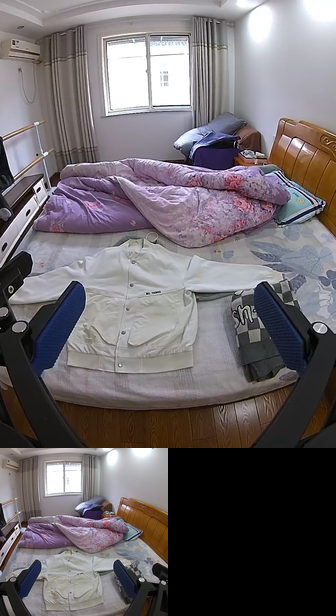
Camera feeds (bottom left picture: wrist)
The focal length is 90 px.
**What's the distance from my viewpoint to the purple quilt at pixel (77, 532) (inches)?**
46.7 in or so.

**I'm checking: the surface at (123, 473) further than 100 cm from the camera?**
Yep.

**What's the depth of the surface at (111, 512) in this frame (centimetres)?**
It's roughly 246.0 cm from the lens.

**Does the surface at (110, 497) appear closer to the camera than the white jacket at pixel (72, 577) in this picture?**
Nope.

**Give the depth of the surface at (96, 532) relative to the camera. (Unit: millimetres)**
Close to 1254 mm.

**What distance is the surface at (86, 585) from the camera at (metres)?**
Close to 0.672 m.

